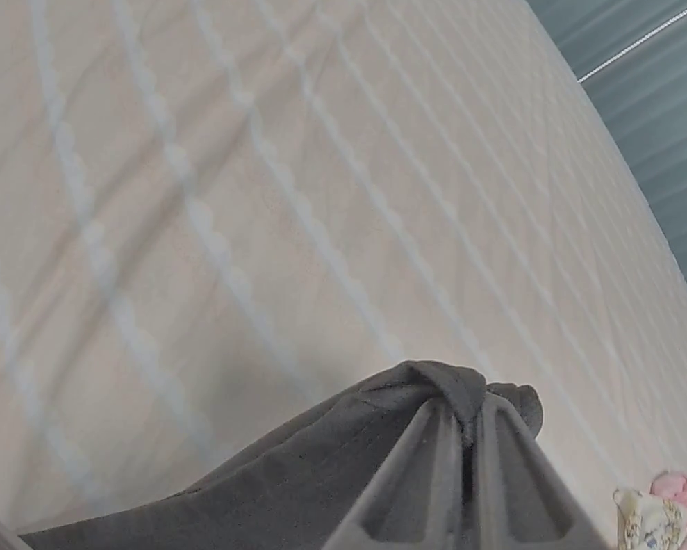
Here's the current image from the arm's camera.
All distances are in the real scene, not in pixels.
How much is the distance from point 287,185 to point 216,280? Reply in plain English.

Estimated: 9.8 cm.

Tell me the distance from the viewpoint to point 411,185. Reply in plain English.

Approximately 37.3 cm.

How far back from the lens is point 490,325? Reply in plain English.

I'd say 37.0 cm.

How far apart are point 235,20 and point 619,262 in real space, point to point? Reply in plain English.

Close to 76.9 cm.

Find the distance between point 216,280 and the camera. Reply in plain English.

Roughly 26.3 cm from the viewpoint.

